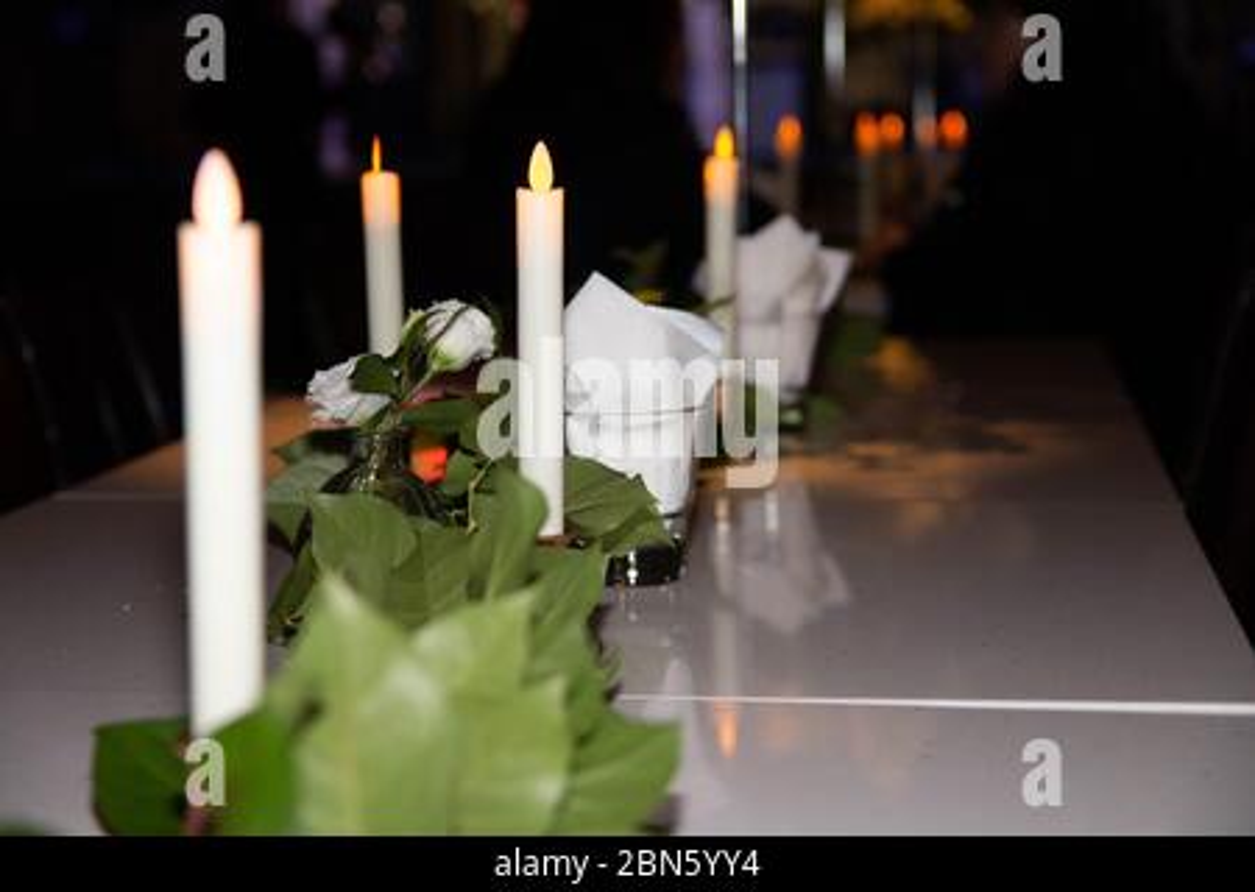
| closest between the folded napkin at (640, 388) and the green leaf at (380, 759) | the green leaf |
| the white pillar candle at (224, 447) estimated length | 0.2m |
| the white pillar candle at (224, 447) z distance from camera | 1.2m |
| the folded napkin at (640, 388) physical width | 0.1m |
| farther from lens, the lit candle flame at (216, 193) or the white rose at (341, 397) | the white rose |
